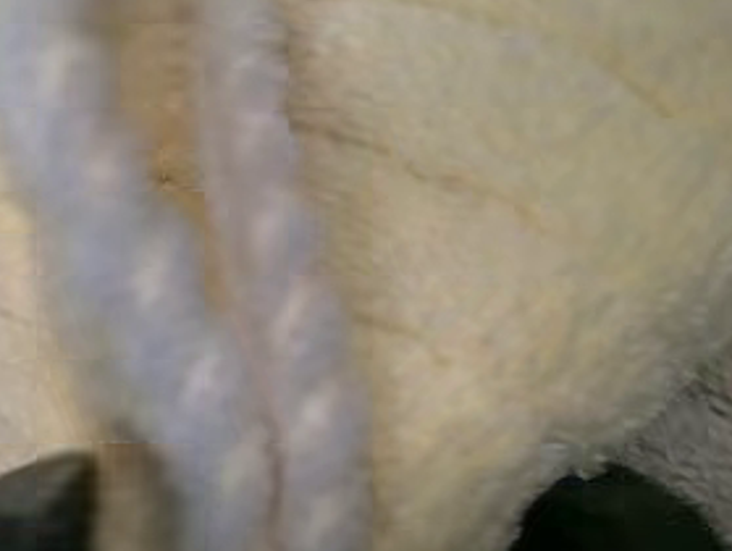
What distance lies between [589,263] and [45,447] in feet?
0.161

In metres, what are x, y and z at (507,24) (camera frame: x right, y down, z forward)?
(0.010, -0.019, 0.085)

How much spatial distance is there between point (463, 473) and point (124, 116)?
40 millimetres

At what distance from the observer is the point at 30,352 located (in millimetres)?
93

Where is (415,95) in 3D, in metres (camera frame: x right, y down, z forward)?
(0.004, -0.014, 0.084)

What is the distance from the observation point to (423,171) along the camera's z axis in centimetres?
8.2

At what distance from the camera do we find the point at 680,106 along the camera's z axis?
8.4 centimetres

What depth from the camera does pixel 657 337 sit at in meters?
0.081

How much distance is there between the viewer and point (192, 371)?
0.077m

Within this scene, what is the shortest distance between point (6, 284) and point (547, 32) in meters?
0.052

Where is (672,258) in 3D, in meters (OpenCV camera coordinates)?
(0.022, -0.001, 0.082)

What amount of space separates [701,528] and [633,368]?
0.013 metres

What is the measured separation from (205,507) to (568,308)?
0.030 metres

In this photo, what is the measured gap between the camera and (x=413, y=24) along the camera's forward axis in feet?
0.284

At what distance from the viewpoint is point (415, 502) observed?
0.076 m

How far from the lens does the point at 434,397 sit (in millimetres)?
76

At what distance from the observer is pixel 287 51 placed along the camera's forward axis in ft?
0.293

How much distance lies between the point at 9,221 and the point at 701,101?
0.058 metres
